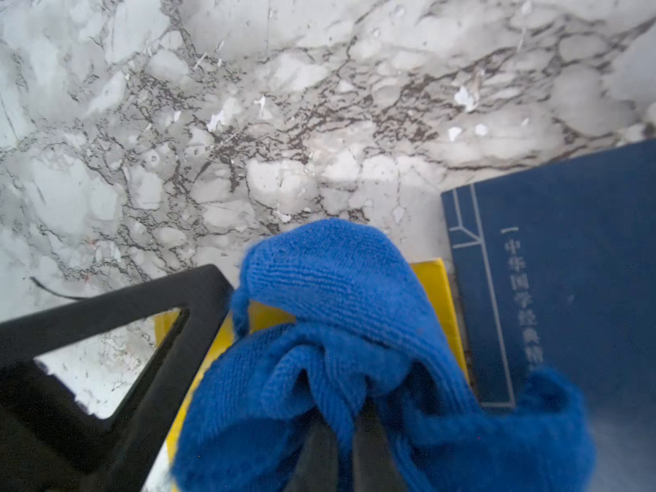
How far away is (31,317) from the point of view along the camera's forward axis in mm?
70

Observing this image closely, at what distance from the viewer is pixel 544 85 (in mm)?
85

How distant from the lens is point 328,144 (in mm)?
116

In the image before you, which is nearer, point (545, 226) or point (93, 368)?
point (545, 226)

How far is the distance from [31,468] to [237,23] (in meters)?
0.167

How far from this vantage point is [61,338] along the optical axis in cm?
7.3

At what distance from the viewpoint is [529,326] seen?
0.274 ft

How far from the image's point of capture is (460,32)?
0.096 meters

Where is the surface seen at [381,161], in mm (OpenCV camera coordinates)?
(21, -31, 107)

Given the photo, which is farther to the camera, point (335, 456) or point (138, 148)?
point (138, 148)

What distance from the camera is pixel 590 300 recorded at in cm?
7.8

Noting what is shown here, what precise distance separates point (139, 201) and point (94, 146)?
54 millimetres

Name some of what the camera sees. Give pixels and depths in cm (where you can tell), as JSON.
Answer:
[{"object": "dark blue book", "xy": [602, 277], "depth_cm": 7.6}, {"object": "bunched blue cloth", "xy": [338, 290]}]

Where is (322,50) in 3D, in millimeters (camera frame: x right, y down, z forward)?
(-2, -77, 116)

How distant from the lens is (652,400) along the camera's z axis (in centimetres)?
7.3

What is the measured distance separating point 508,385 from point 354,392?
54mm

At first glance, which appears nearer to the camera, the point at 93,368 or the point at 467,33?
the point at 467,33

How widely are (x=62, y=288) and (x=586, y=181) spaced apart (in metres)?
0.282
